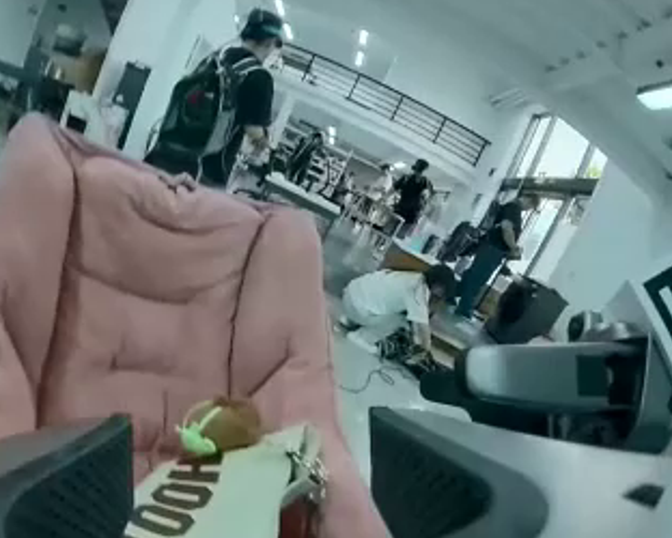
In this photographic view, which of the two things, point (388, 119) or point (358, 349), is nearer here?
point (358, 349)

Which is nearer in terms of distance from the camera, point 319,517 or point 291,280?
point 319,517

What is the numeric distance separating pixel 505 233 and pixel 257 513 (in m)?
4.445

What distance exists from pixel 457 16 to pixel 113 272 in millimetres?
3530

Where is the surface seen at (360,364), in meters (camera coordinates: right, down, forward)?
(0.178, 0.639, 2.178)

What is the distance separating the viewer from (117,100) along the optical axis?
8.520ft

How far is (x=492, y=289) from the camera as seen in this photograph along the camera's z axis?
4.674m

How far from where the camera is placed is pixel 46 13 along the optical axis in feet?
8.767

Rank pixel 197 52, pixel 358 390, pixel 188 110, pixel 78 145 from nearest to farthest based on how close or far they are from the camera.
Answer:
pixel 78 145
pixel 188 110
pixel 358 390
pixel 197 52

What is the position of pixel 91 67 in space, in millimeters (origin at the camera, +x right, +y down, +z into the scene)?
(-2557, -2283, 2535)

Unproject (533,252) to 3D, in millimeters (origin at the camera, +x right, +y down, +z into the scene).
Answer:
(3230, -243, 5201)

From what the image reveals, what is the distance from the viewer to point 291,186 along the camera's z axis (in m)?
2.779

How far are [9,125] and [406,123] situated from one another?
5396 millimetres

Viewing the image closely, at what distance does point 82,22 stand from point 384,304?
205.41 inches

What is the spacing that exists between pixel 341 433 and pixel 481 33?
3.544 m

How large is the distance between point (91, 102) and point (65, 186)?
289.2 centimetres

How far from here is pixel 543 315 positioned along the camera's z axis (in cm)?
366.8

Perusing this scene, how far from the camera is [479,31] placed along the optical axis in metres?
2.652

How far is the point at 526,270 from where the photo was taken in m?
5.203

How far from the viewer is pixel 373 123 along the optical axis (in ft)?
15.181

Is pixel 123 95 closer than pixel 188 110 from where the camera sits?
No

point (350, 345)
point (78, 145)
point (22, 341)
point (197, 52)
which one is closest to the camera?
point (22, 341)

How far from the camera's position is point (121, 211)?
18.05 inches
